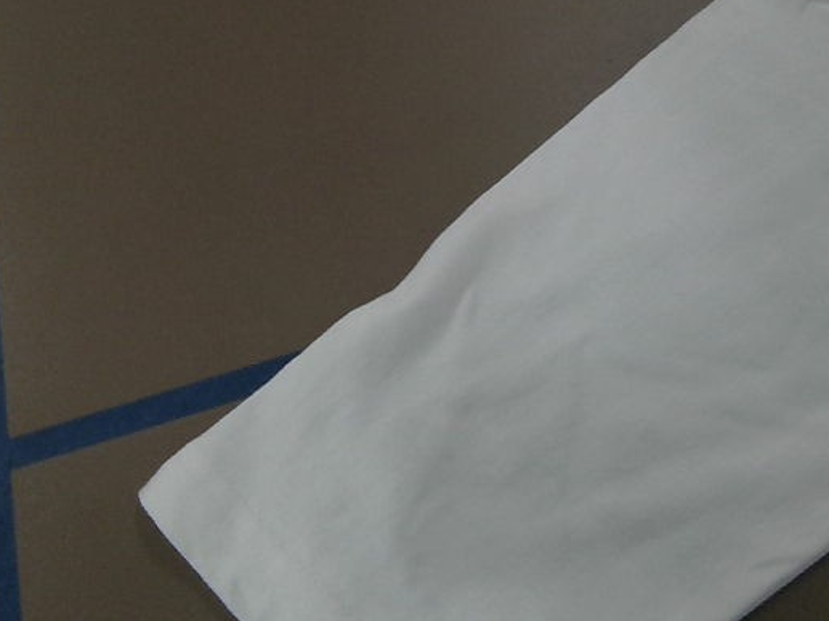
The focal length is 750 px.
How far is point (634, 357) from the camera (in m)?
0.228
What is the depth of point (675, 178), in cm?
25.4
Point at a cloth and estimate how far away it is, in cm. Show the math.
Position in the image: (638, 387)
Edge pixels: (508, 175), (825, 552)
Span in pixels = sqrt((825 - 508)^2 + (552 - 175)^2) = 493 px
Real span ≈ 14.7 cm
Depth = focal length * real span / span in pixels = 750 * 14.7 / 493 = 22.4 cm
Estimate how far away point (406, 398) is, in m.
0.224
